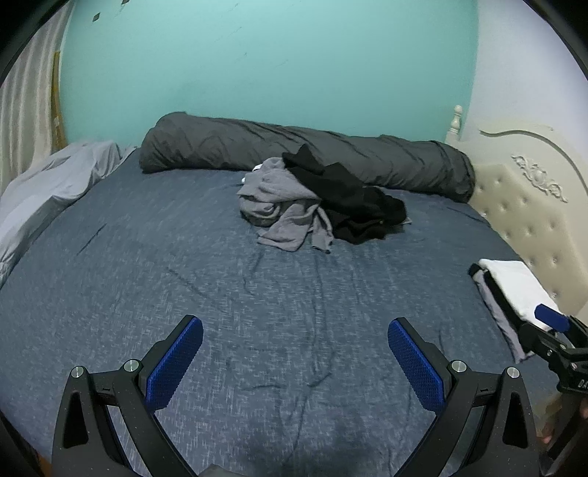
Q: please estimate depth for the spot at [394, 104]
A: Estimated at 1003 millimeters.
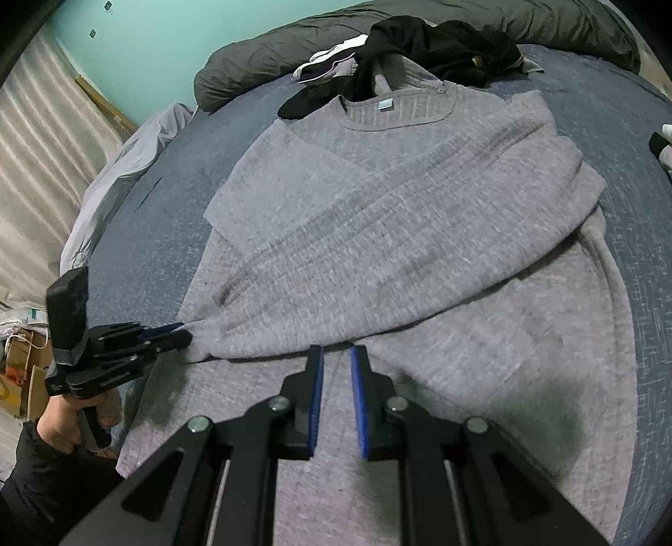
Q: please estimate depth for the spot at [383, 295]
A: Estimated at 177 millimeters.
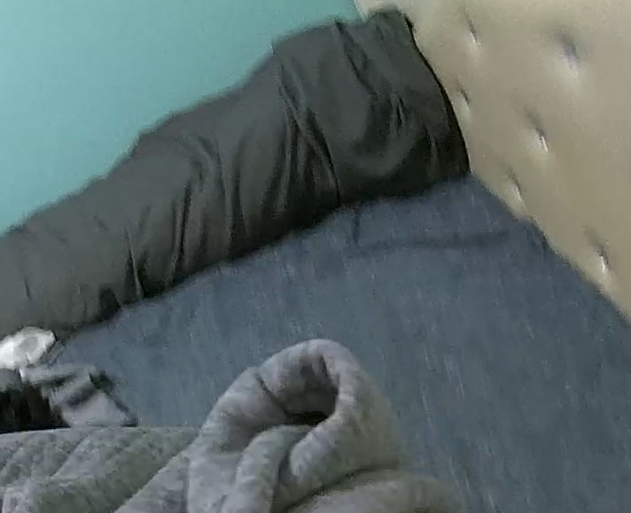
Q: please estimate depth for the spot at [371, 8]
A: Estimated at 800 millimeters.
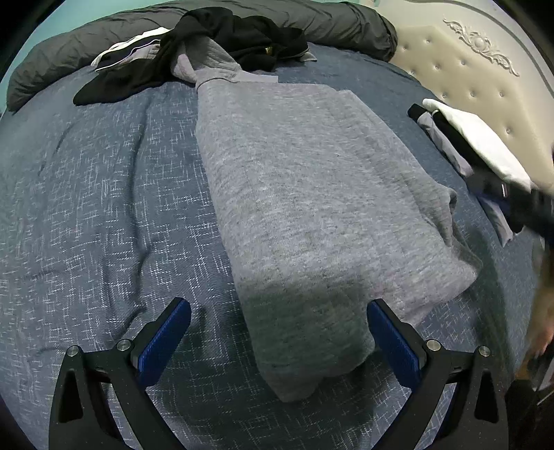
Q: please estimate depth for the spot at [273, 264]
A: Estimated at 103 millimeters.
